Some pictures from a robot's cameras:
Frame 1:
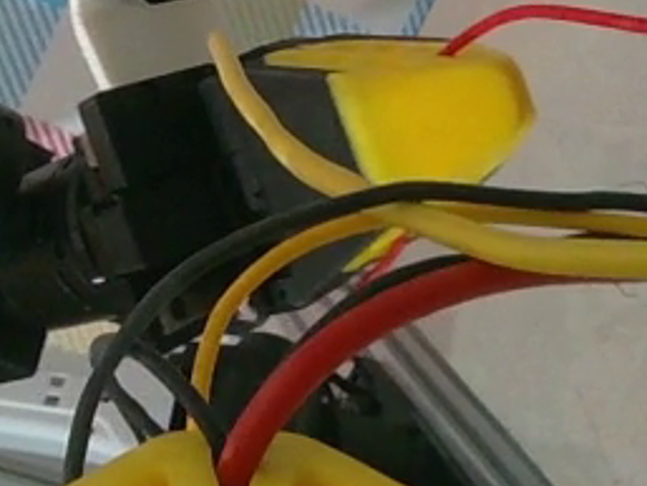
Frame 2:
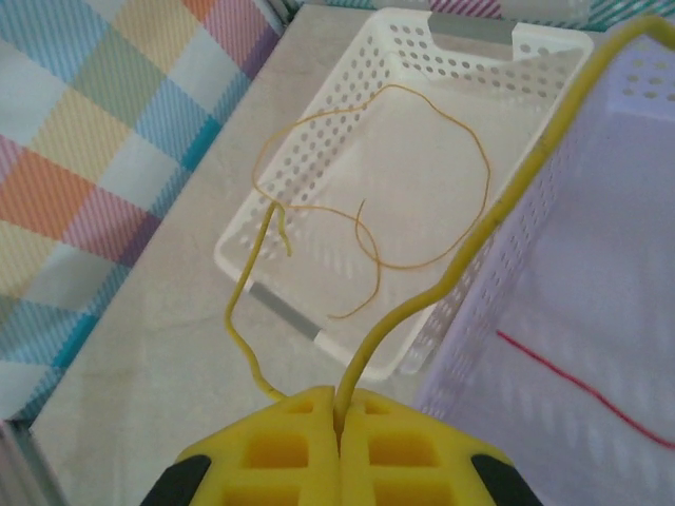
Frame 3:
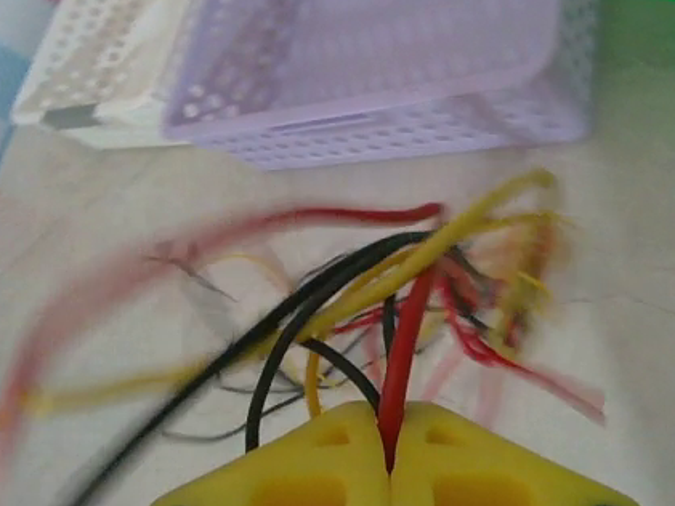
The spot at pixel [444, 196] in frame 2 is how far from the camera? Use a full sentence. Looking through the camera, the spot at pixel [444, 196] in frame 2 is about 15.4 inches away.
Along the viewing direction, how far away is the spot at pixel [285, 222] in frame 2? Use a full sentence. The camera sees the spot at pixel [285, 222] in frame 2 at a depth of 17.2 inches.
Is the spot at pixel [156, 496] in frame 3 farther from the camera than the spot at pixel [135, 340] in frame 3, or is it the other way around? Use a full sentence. Of the two, the spot at pixel [156, 496] in frame 3 and the spot at pixel [135, 340] in frame 3, the farther is the spot at pixel [135, 340] in frame 3.
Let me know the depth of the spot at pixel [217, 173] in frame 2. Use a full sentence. The camera sees the spot at pixel [217, 173] in frame 2 at a depth of 21.9 inches.
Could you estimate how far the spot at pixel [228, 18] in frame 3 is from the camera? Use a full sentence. Relative to the camera, the spot at pixel [228, 18] in frame 3 sits at a depth of 16.9 inches.
